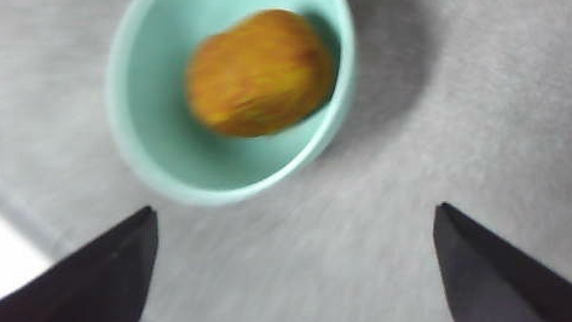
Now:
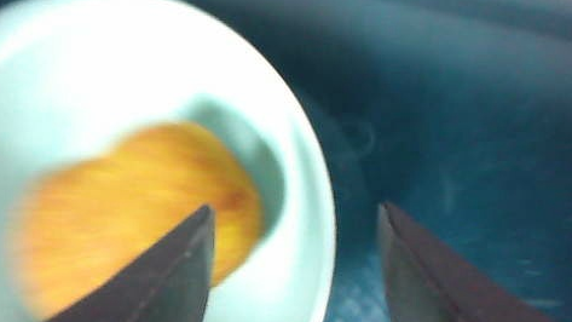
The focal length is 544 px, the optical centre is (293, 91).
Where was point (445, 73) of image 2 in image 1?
out of view
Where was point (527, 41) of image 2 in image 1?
out of view
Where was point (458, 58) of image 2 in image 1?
out of view
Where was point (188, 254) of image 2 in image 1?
on the gripper
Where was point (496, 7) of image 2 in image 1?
out of view
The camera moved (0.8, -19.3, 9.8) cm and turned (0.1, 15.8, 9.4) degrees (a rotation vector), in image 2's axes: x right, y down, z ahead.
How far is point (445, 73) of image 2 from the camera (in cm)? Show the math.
In image 1: out of view, so can't triangulate
Estimated depth: about 18.2 cm
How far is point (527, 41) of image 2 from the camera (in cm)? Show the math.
In image 1: out of view, so can't triangulate
Estimated depth: about 17.8 cm
